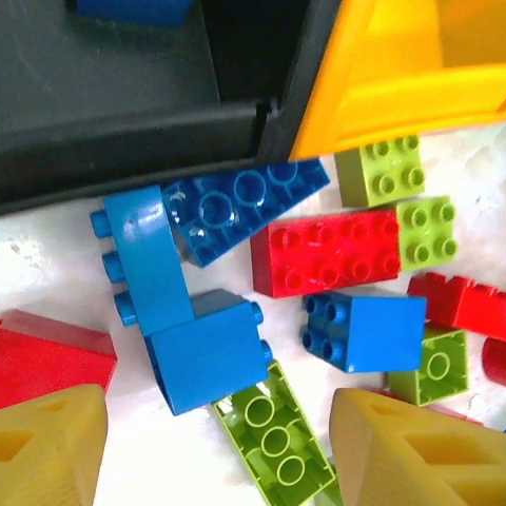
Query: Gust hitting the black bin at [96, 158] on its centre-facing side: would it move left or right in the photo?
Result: left
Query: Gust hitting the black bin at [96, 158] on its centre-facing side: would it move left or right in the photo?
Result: left
